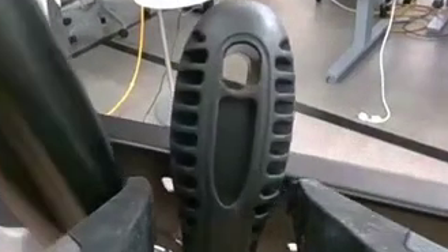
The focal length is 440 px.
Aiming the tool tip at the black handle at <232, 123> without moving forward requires 0.000 m to the right and 0.021 m up.
